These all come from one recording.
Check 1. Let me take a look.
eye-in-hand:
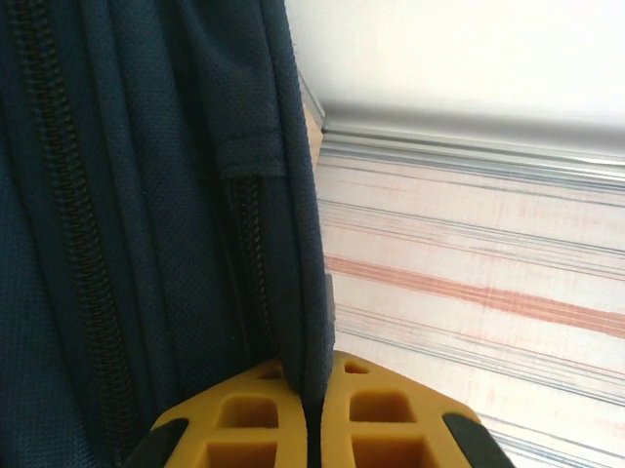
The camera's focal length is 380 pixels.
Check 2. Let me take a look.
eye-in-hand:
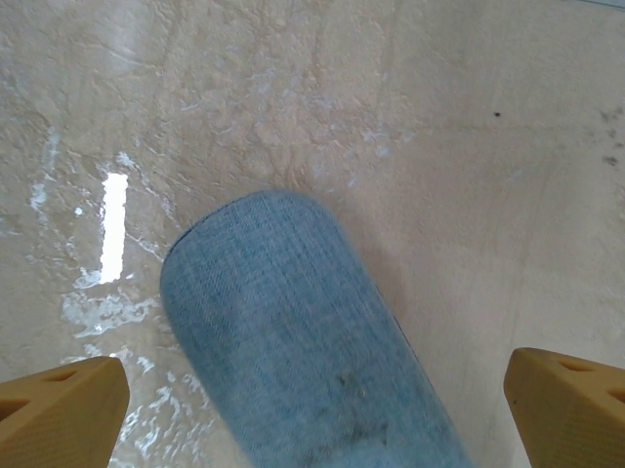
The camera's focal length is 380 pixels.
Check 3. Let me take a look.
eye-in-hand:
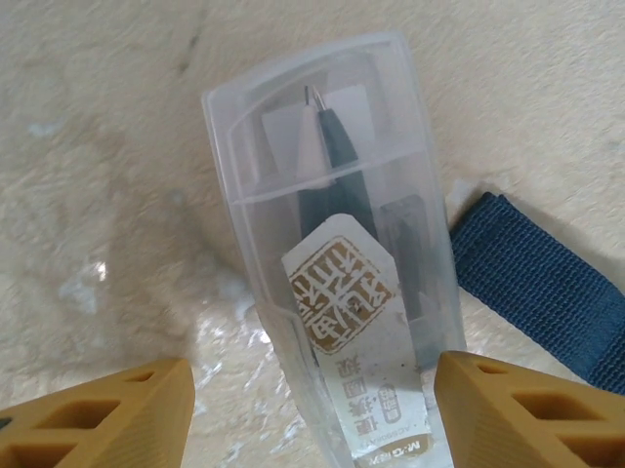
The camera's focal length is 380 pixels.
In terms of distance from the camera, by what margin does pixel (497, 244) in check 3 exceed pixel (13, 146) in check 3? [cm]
2.4
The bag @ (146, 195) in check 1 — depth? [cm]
7.7
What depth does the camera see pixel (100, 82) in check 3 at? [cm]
7.6
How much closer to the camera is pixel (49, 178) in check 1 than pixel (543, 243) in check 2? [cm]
7.3
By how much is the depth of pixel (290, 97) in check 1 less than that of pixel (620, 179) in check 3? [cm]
3.6
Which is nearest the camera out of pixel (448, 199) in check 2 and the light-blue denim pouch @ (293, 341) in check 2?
light-blue denim pouch @ (293, 341) in check 2
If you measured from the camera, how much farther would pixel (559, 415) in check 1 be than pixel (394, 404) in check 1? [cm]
52.8
